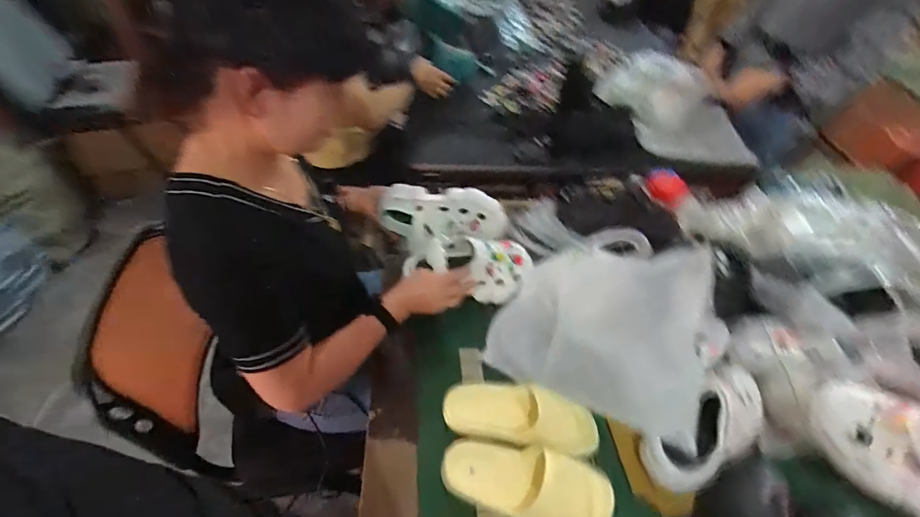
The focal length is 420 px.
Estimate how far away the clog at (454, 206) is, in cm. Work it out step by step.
Opposite edges: (378, 210), (506, 214)
Physical size ≈ 27.4 cm
Size in pixels = √((506 − 378)² + (214 − 210)²) = 128 px
Distance = focal length × physical size ÷ size in pixels = 420 × 27.4 ÷ 128 = 89.9 cm
